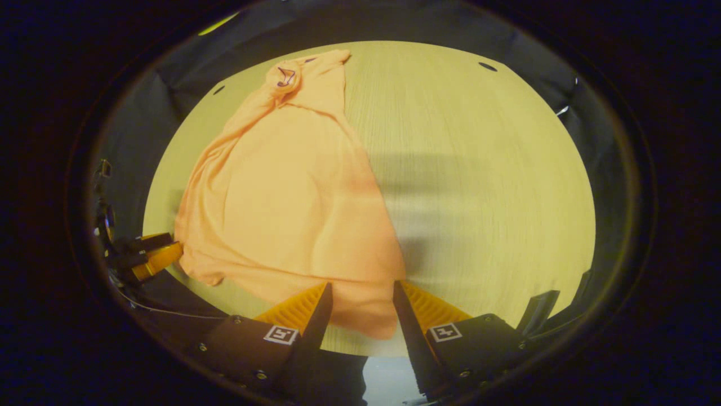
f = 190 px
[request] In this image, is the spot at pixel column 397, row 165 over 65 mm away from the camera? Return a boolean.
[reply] true
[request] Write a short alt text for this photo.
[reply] A robot gripper reaches over a garment spread out on a table.
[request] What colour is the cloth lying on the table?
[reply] The cloth is a light orange or peach colour.
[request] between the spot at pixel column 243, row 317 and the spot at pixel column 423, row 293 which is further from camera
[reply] It's the spot at pixel column 423, row 293.
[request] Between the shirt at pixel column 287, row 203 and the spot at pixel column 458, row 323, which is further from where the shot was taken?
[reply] The shirt at pixel column 287, row 203 is more distant.
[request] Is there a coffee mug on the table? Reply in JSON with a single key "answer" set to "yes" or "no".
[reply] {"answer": "no"}
